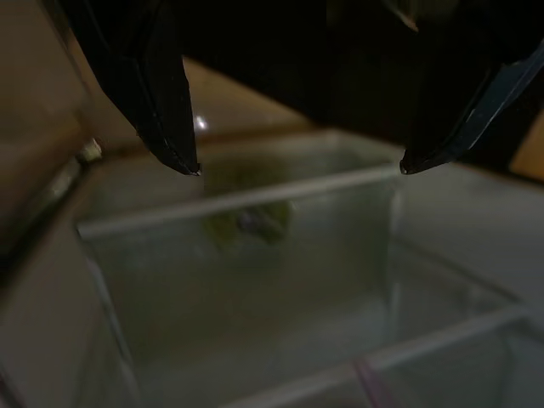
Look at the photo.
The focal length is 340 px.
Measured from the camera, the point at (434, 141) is 8.9 cm away.
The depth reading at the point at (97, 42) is 6.4 cm.
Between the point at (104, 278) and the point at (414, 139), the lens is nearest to the point at (414, 139).
